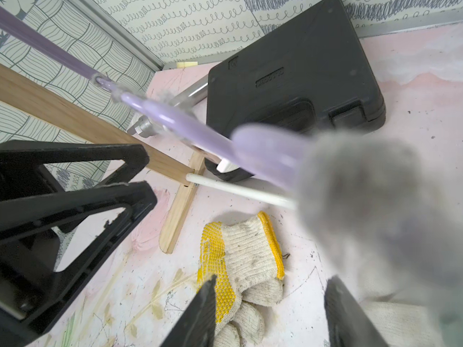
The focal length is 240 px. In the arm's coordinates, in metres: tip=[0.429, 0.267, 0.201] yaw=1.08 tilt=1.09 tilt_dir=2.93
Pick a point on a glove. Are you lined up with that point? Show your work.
Glove: pixel (239, 249)
Spot straight below the gripper: (358, 307)
Gap right in the image ~ -0.126 m
Gap up in the image ~ 0.057 m
Image right, in the arm's axes = (cos(yaw), sin(yaw)) = (cos(1.08), sin(1.08)) = (0.471, 0.882)
Image up, in the arm's axes = (-sin(yaw), cos(yaw)) = (-0.882, 0.471)
Move = gap right * image right + gap up * image up = -0.126 * (0.471, 0.882) + 0.057 * (-0.882, 0.471) = (-0.110, -0.084) m
Target = tip + move = (0.429, 0.267) + (-0.110, -0.084) = (0.319, 0.183) m
Distance to move = sqrt((-0.110)**2 + (-0.084)**2) = 0.138 m
Lined up (within 0.02 m)? 0.138 >= 0.02, so no
